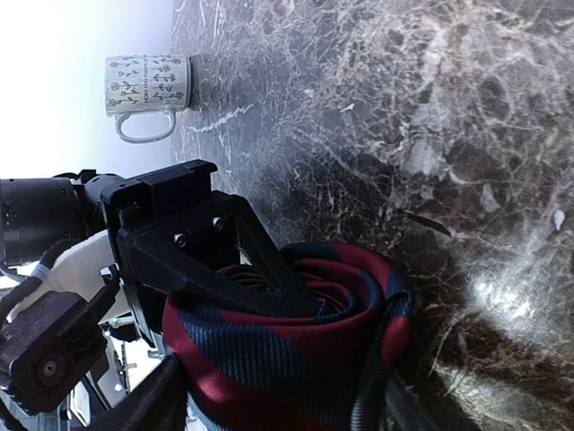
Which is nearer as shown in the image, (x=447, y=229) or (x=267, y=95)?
(x=447, y=229)

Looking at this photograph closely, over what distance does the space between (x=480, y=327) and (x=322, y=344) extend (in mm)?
45

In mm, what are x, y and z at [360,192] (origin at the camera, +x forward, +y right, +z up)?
(111, 30, 9)

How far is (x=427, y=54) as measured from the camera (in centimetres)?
7.2

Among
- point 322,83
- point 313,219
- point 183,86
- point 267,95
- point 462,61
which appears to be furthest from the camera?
point 183,86

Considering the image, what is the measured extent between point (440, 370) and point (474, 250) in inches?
1.65

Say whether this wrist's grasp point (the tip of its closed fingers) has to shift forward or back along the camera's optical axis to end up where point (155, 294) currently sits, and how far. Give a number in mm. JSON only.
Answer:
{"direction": "forward", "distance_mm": 37}

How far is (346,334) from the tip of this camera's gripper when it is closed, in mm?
29

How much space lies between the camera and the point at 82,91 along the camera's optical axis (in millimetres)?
591

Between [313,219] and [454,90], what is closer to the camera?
[454,90]

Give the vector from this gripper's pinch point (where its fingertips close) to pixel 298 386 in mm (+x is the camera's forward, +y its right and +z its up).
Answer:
(-17, 5, 4)

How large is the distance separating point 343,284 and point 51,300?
119 millimetres

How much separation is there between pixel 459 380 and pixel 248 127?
0.617ft

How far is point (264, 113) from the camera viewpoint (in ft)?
0.588

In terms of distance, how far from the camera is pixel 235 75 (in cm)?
21.8

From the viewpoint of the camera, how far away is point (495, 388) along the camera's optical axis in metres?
0.062

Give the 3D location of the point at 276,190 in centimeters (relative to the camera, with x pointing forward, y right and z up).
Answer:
(17.7, -0.1, 1.5)

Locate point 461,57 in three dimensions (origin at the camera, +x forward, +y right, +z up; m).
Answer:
(0.063, 0.048, 0.041)

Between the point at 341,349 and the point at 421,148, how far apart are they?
2.46 inches

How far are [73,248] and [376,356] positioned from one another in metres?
0.140

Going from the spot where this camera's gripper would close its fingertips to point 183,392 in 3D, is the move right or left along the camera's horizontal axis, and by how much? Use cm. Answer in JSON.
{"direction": "left", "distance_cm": 2.8}

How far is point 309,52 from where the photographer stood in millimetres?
126

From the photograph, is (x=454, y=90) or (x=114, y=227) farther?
(x=114, y=227)

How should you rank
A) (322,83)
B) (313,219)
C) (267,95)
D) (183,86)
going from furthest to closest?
(183,86) → (267,95) → (313,219) → (322,83)

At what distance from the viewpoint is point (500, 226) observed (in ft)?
0.202

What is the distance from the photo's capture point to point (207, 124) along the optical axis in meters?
0.313

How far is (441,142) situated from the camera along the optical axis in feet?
0.246
